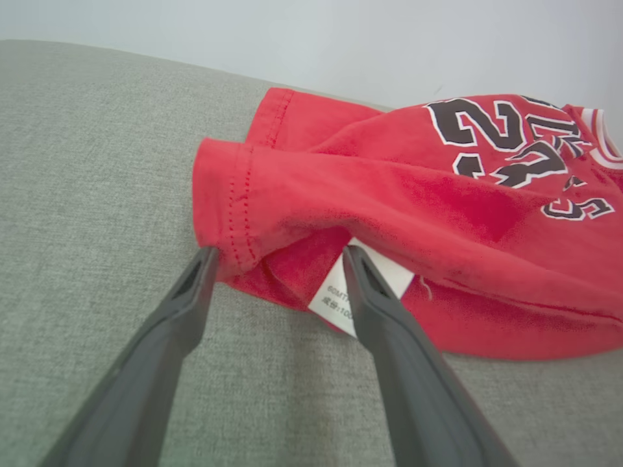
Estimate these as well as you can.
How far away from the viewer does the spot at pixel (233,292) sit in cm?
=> 12.3
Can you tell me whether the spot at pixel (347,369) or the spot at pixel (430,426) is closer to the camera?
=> spot at pixel (430,426)
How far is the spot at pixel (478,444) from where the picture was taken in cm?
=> 5.3
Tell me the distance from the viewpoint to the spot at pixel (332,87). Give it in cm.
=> 49.0
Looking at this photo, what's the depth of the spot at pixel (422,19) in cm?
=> 44.0
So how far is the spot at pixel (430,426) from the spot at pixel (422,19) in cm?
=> 52.2
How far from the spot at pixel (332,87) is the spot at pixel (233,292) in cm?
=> 44.8
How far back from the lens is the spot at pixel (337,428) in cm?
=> 10.6
